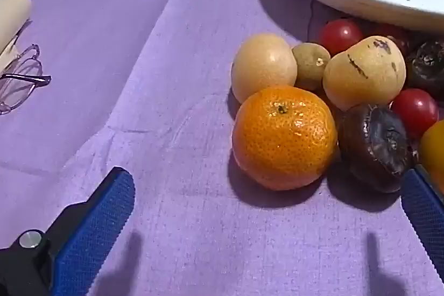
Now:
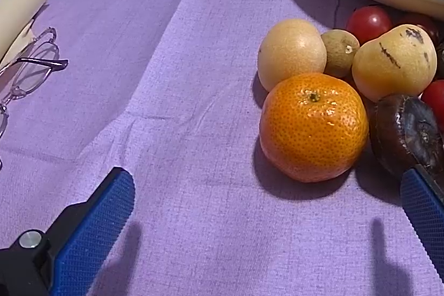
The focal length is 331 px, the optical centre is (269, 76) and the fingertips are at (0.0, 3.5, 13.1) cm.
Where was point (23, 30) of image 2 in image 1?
[7, 47]
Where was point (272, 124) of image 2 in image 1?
[242, 135]
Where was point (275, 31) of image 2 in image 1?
[246, 46]
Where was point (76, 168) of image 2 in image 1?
[60, 180]
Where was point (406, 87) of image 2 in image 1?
[374, 97]
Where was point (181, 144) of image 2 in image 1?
[159, 156]
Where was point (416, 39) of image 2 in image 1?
[383, 50]
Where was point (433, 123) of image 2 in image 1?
[402, 131]
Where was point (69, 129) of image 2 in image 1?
[53, 143]
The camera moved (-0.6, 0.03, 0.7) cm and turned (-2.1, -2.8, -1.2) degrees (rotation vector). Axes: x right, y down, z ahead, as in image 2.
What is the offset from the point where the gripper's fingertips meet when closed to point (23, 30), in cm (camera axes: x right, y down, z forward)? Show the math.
Match in image 1: (7, 47)
Lens distortion: too large to triangulate
Depth ≈ 24.4 cm
Right of the camera ≈ -23.0 cm
Down from the camera ≈ -4.2 cm
Offset = (right, down, depth) - fingertips = (-23.0, -4.2, 24.4) - (0.0, 3.5, 13.1) = (-23.0, -7.7, 11.3) cm
Would the fingertips close on that exact spot? no
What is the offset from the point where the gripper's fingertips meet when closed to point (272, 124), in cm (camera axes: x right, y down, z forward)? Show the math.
Match in image 1: (242, 135)
Lens distortion: small
Corrected for the turn = (242, 135) rotated by (2.1, 2.8, 1.2) degrees = (257, 122)
Parallax in x = 257 - 272 = -15 px
Pixels from centre = 257 - 269 = -12 px
Depth = (focal length * move right - pixels from centre * move ahead) / parallax = (331 * (-0.6) - (-12) * 0.7) / (-15) = (-198.6 - (-8.4)) / (-15) = -190.2 / (-15) = 12.7 cm
Right of the camera = (x - centre x) * depth / focal length = (272 - 269) * 12.7 / 331 = 0.1 cm
Down from the camera = (y - centre y) * depth / focal length = (124 - 76) * 12.7 / 331 = 1.8 cm
Offset = (right, down, depth) - fingertips = (0.1, 1.8, 12.7) - (0.0, 3.5, 13.1) = (0.1, -1.7, -0.4) cm
Would the fingertips close on that exact spot? maybe
